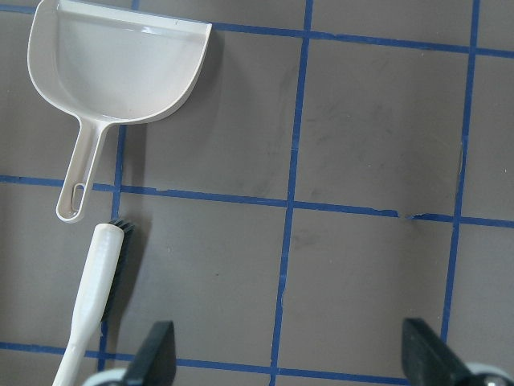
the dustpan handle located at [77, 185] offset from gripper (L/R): 23.5 cm to the left
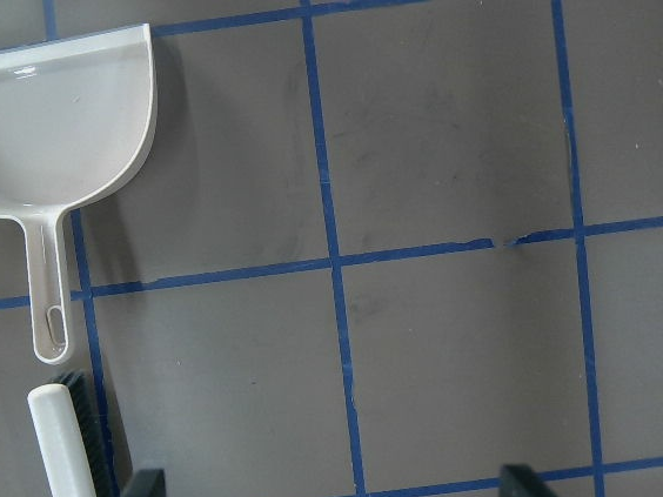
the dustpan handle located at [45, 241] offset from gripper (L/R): 22.5 cm to the left
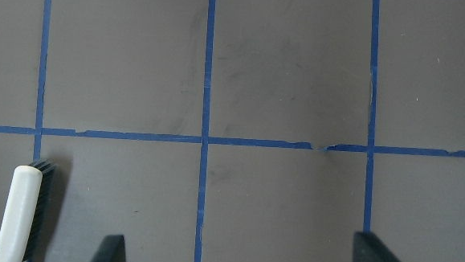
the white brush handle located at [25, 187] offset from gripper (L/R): 25.4 cm to the left
